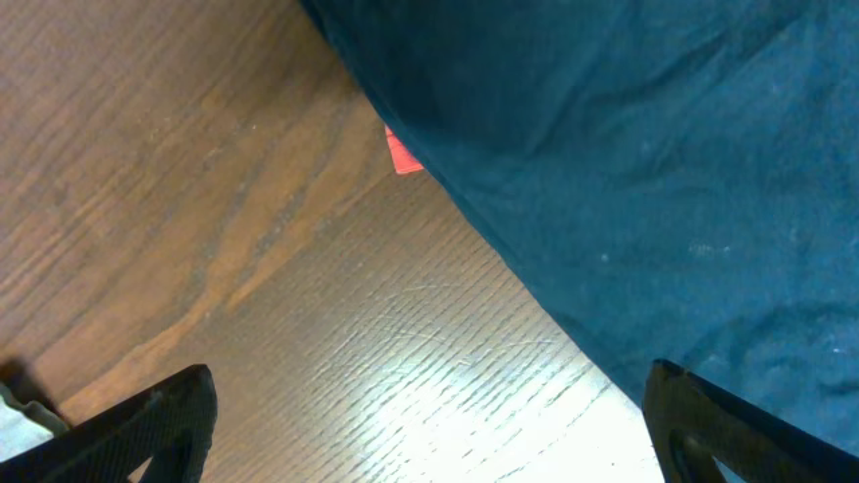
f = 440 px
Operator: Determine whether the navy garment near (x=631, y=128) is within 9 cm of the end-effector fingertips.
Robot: No.
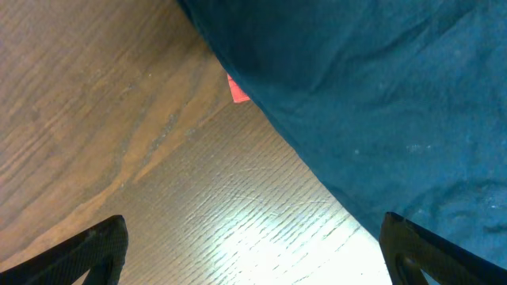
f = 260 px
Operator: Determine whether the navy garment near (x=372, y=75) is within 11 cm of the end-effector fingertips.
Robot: No.
